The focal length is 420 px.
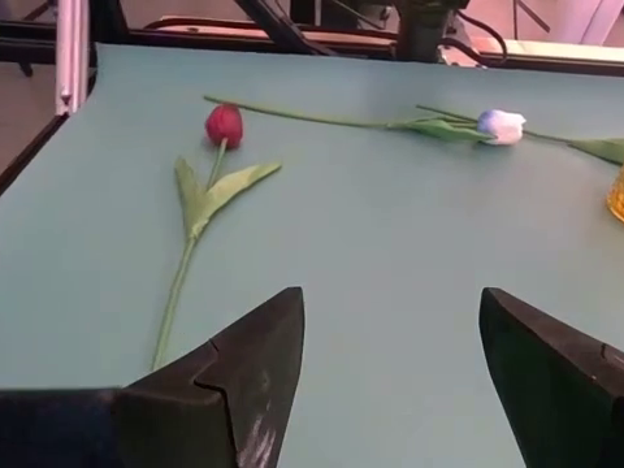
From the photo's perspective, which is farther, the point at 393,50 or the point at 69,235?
the point at 393,50

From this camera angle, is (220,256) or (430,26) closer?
(220,256)

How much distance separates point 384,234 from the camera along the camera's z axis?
331 millimetres

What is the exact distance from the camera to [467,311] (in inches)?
10.95

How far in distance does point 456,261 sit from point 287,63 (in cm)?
30.6

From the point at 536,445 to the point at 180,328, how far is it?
233 mm

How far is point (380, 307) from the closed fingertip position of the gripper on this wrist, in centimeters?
17.8

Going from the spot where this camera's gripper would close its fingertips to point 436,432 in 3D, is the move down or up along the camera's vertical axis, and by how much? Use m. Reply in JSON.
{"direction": "down", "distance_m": 0.089}

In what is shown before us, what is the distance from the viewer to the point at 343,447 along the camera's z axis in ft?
0.72

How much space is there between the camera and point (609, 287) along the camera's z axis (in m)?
0.29

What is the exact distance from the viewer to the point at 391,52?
1.736 feet

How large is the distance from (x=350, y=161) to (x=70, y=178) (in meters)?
0.24

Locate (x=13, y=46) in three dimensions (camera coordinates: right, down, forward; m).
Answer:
(-0.340, -0.215, 0.518)

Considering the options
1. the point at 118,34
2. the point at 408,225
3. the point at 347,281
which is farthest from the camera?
the point at 118,34

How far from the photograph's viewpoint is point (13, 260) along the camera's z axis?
12.13 inches

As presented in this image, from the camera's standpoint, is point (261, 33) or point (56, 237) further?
point (261, 33)

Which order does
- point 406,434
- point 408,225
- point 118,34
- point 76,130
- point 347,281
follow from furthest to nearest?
point 118,34 > point 76,130 > point 408,225 > point 347,281 > point 406,434

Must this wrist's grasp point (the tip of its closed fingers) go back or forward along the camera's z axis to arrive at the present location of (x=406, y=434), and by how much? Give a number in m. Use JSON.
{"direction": "forward", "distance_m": 0.115}

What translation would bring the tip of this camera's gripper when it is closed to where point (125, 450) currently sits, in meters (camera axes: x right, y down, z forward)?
(-0.038, 0.000, -0.069)

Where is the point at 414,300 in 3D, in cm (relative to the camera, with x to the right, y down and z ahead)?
(7.1, 4.6, 28.5)

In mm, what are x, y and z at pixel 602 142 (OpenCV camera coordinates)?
(302, -96, 407)

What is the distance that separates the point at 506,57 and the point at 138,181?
0.46 m

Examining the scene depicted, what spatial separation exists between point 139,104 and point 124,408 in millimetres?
467

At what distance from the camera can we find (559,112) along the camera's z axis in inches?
17.91

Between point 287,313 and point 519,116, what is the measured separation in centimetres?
41.3

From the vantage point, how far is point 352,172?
1.266 feet

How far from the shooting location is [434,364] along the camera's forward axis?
9.89 inches
